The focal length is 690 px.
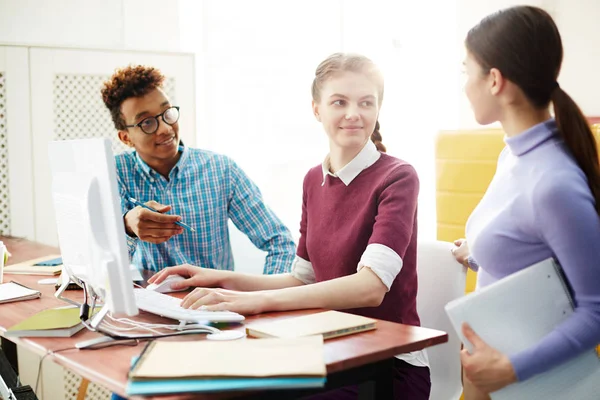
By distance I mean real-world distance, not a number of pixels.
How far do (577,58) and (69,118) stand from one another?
2.18m

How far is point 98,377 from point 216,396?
25 cm

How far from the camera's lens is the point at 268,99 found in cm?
409

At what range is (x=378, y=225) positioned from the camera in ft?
5.63

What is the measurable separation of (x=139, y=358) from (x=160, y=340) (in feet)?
0.63

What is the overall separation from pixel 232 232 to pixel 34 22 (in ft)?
4.72

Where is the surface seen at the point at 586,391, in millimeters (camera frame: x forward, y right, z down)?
(1282, 532, 356)

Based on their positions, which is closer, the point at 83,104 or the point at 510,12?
the point at 510,12

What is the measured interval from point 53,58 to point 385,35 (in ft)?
5.62

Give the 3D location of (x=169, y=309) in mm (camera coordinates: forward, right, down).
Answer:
(1564, -296, 248)

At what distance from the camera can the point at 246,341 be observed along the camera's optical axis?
130 cm

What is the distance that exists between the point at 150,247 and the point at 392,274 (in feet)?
3.52

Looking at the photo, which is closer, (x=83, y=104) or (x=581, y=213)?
(x=581, y=213)

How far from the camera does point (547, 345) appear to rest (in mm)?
1220

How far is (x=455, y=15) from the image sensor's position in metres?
3.13

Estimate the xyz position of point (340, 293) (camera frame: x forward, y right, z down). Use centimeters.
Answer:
(166, 10, 22)

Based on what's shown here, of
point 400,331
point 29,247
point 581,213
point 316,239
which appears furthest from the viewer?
point 29,247

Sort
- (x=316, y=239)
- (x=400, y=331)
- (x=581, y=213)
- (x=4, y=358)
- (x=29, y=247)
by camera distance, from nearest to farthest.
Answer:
(x=581, y=213) < (x=400, y=331) < (x=316, y=239) < (x=4, y=358) < (x=29, y=247)

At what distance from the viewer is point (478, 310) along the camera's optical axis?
1276mm

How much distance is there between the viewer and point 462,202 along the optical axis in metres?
2.59

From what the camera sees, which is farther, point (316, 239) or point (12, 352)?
point (12, 352)

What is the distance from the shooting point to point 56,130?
10.2ft

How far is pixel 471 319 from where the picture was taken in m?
1.28
